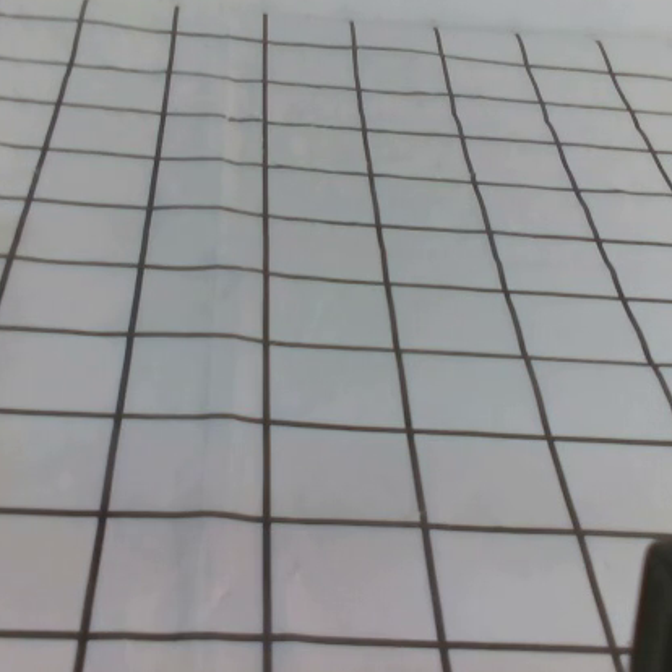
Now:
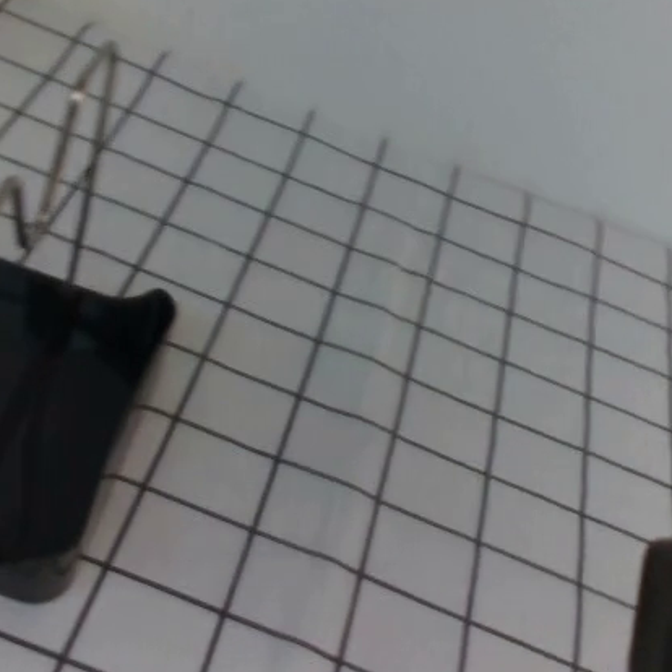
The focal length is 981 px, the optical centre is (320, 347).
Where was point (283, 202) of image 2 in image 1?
[71, 89]
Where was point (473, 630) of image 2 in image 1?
[419, 446]
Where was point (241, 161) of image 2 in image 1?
[11, 62]
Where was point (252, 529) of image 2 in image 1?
[117, 416]
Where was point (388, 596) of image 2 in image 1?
[306, 440]
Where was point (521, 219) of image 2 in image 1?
[351, 45]
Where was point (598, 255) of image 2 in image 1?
[447, 56]
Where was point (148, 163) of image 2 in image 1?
out of view
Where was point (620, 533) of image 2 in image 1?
[559, 303]
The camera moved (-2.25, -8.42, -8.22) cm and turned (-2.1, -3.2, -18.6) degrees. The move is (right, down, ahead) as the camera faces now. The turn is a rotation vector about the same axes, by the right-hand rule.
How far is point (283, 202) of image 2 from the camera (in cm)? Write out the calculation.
Same point in image 1: (71, 89)
Lens distortion: small
Without the rotation = (71, 89) rotated by (2.1, 3.2, 18.6) degrees = (226, -4)
Shift in y = -4 - 202 = -206 px
Pixels from centre = -4 - 347 = -351 px
Depth = (focal length × move down - pixels from centre × move ahead) / shift = (981 × (-8.42) - (-351) × (-8.22)) / (-206) = (-8260.02 - 2885.22) / (-206) = -11145.24 / (-206) = 54.1 cm
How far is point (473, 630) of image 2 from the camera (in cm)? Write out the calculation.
Same point in image 1: (419, 446)
Lens distortion: small
Without the rotation = (419, 446) rotated by (2.1, 3.2, 18.6) degrees = (442, 446)
Shift in y = 446 - 630 = -184 px
Pixels from centre = 446 - 347 = 99 px
Depth = (focal length × move down - pixels from centre × move ahead) / shift = (981 × (-8.42) - 99 × (-8.22)) / (-184) = (-8260.02 - (-813.78)) / (-184) = -7446.24 / (-184) = 40.5 cm
